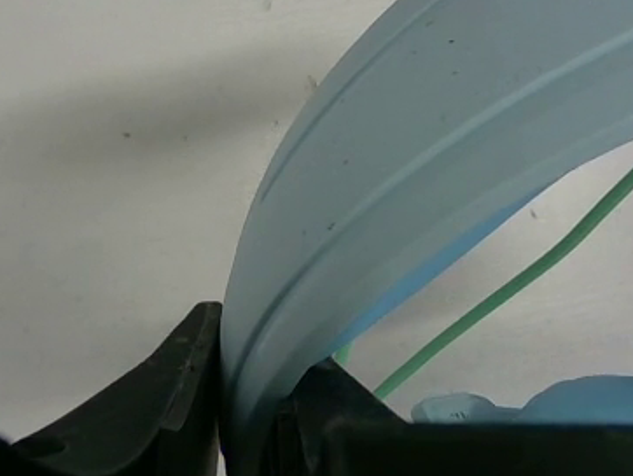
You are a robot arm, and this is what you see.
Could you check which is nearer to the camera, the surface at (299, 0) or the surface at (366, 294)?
The surface at (366, 294).
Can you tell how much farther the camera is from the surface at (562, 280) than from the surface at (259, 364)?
About 28.6 cm.
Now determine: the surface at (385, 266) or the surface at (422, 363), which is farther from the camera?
The surface at (422, 363).
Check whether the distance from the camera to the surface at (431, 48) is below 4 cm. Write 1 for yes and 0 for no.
0
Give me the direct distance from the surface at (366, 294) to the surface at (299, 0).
About 29.1 cm.
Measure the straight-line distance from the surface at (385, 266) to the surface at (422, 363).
About 30.1 cm.
